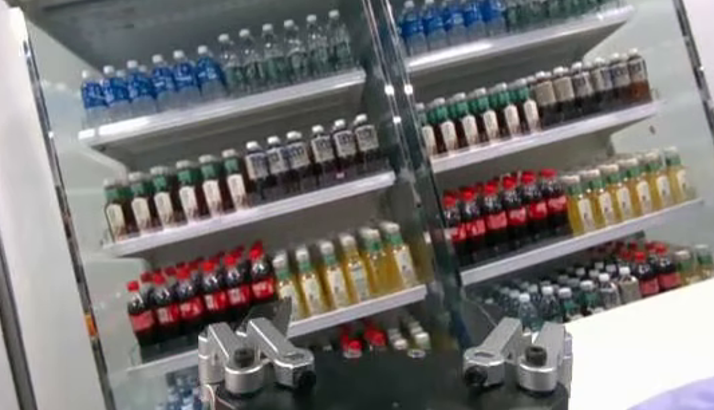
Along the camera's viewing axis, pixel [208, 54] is 138 cm out.
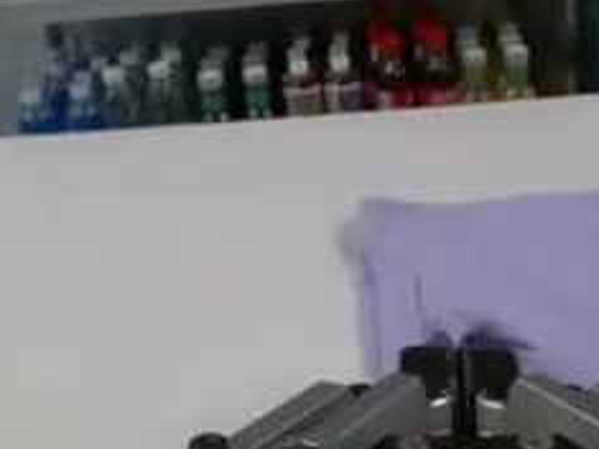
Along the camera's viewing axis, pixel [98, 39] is 159 cm out.
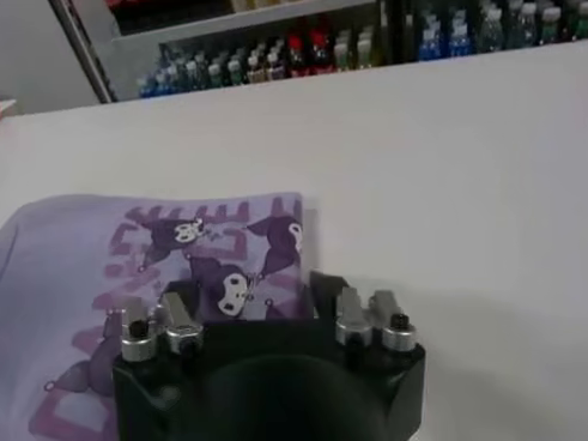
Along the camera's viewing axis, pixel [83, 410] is 20 cm out.
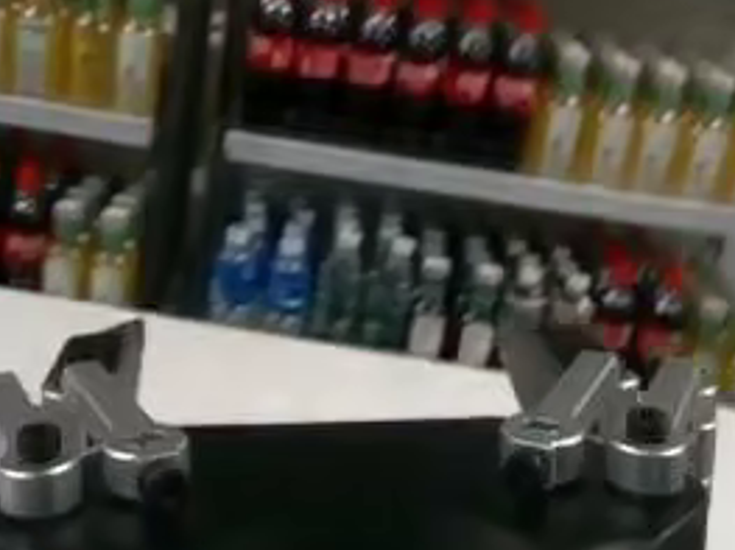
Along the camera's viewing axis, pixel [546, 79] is 135 cm out.
